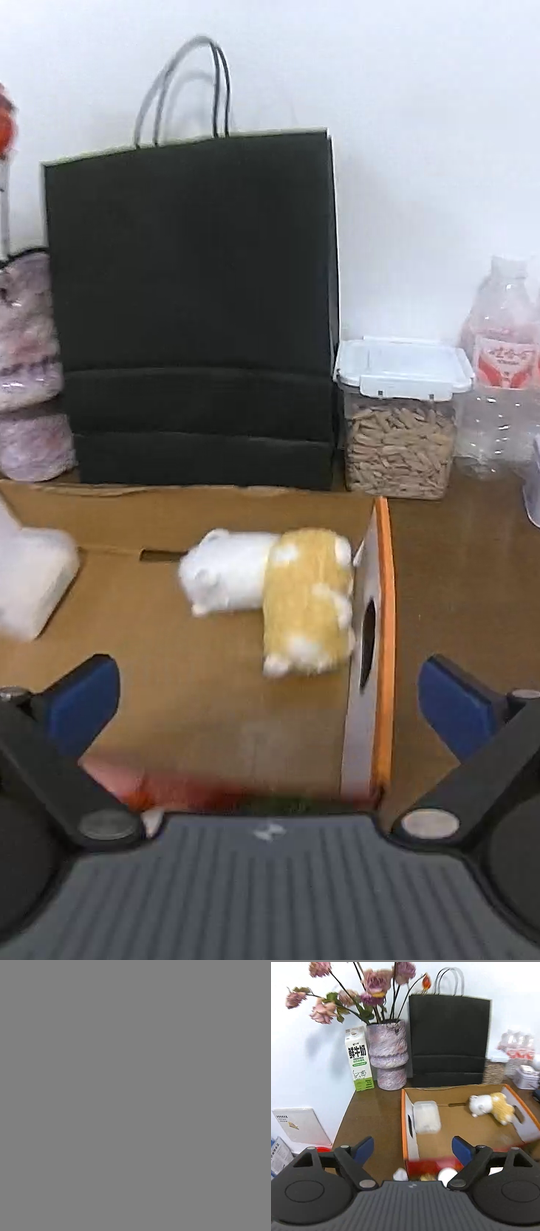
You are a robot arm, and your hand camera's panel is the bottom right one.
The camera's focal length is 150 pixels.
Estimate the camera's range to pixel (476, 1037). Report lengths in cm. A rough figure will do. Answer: 43 cm
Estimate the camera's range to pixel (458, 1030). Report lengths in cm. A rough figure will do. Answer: 42 cm
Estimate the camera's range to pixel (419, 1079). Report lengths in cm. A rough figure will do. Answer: 52 cm
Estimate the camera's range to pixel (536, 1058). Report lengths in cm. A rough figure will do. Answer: 50 cm
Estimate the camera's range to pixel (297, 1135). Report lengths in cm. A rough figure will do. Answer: 91 cm
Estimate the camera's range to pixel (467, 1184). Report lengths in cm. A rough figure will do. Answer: 6 cm
